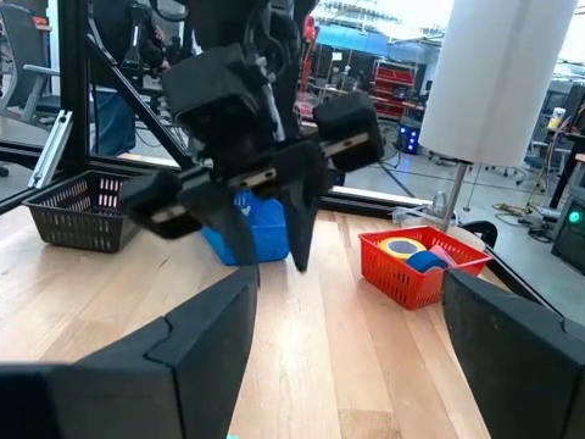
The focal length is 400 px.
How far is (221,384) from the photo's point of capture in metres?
0.079

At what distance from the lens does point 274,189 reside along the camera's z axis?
28.0 cm

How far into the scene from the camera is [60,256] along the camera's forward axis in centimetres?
45.6

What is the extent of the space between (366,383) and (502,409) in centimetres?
28.0

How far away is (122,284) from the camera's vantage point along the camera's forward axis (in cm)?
42.2

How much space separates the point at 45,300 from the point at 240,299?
366 millimetres

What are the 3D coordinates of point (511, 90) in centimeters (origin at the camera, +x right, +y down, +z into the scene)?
(27.9, -16.4, 48.6)

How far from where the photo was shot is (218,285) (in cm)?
9.1

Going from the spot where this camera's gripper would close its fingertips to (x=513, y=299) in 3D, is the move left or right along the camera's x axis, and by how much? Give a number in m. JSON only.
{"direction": "right", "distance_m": 0.030}

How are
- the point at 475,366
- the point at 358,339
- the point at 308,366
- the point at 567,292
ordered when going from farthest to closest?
the point at 567,292
the point at 358,339
the point at 308,366
the point at 475,366

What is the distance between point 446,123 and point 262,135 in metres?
0.367

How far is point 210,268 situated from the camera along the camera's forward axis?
1.570 feet

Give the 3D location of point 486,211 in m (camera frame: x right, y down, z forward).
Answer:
(2.015, -0.082, 3.981)

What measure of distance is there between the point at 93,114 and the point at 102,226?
13.83 inches

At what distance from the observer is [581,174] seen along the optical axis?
10.868 feet

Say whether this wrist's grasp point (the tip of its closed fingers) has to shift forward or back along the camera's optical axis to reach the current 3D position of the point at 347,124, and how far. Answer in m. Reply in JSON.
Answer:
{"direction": "forward", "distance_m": 0.145}

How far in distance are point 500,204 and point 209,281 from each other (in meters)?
4.359

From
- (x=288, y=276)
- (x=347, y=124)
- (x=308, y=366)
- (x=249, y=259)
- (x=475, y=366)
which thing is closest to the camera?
(x=475, y=366)

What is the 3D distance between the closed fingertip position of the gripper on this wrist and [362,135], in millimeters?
174

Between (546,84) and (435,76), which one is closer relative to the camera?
(546,84)

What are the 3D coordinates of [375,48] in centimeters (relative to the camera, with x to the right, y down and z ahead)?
(87.9, -179.5, 409.8)

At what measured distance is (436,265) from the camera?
45.1 cm

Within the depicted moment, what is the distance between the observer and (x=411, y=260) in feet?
1.501

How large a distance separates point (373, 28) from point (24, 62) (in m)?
3.070

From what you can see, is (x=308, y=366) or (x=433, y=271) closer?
(x=308, y=366)

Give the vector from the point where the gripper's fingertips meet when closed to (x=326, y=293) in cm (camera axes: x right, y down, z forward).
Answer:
(2.3, 6.8, 35.8)
